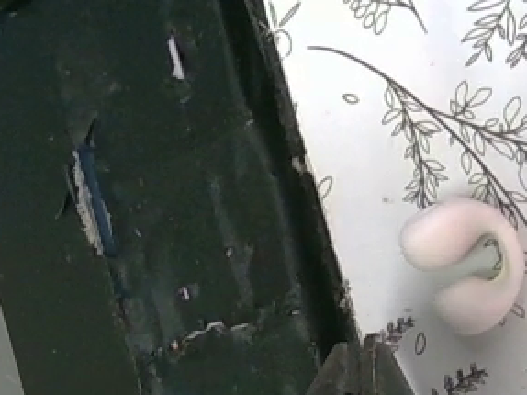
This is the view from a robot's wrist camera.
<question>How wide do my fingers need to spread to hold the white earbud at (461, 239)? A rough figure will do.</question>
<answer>Around 2cm</answer>
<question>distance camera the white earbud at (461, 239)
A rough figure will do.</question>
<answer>Around 15cm</answer>
